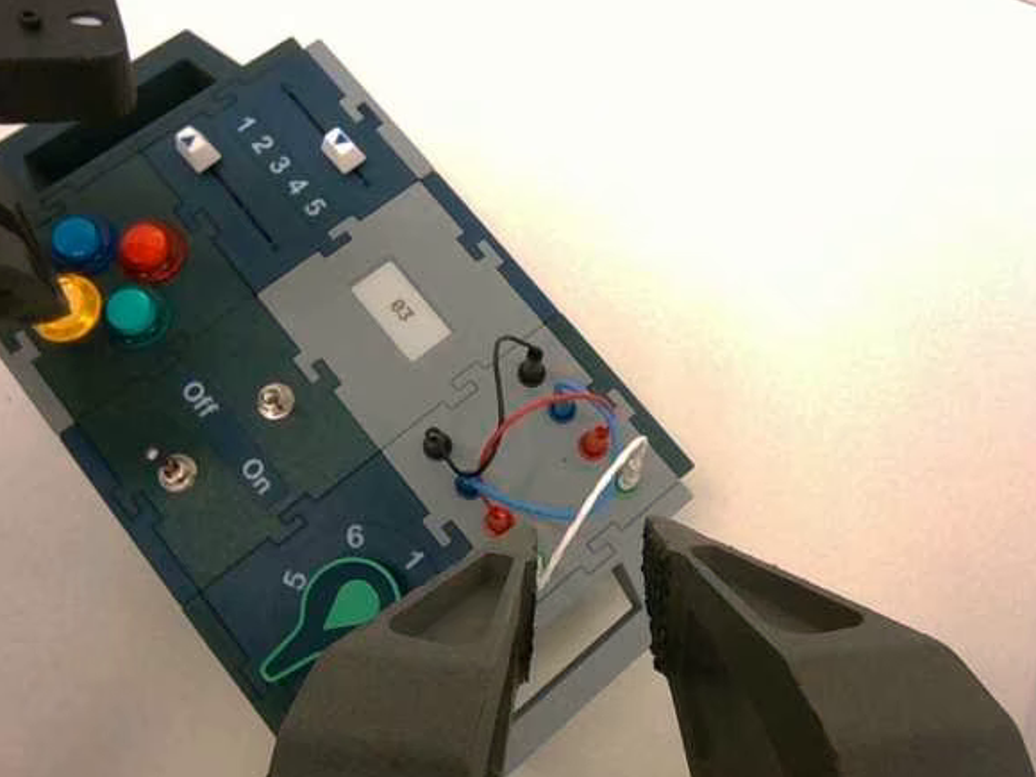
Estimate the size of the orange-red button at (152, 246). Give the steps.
Actual size ~ 2.9 cm
Endpoints: (152, 222), (152, 283)
Size in the image = 283 - 222 = 61 px
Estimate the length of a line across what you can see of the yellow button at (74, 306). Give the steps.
Actual size ~ 3.3 cm
Endpoints: (58, 341), (88, 278)
Size in the image = sqrt((88 - 58)**2 + (341 - 278)**2) = 70 px
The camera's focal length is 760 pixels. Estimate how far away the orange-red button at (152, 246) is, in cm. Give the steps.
Depth = focal length * actual size / size in the image = 760 * 2.9 / 61 = 36.1 cm
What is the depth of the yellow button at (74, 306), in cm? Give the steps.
Depth = focal length * actual size / size in the image = 760 * 3.3 / 70 = 35.8 cm
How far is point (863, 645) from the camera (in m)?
0.084
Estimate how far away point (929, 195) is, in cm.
50.4
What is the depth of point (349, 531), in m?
0.347
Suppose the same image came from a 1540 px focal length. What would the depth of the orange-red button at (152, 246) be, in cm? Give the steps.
Depth = focal length * actual size / size in the image = 1540 * 2.9 / 61 = 73.2 cm
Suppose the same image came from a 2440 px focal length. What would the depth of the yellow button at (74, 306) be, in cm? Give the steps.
Depth = focal length * actual size / size in the image = 2440 * 3.3 / 70 = 115.0 cm
